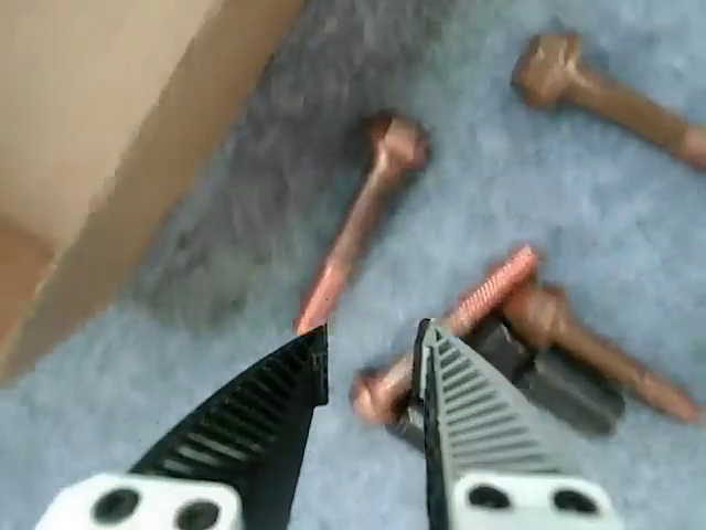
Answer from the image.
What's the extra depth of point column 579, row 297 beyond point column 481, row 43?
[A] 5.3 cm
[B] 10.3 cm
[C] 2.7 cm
[C] 2.7 cm
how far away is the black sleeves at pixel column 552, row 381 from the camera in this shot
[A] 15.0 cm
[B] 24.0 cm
[A] 15.0 cm
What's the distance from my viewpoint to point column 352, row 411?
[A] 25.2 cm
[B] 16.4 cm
[B] 16.4 cm
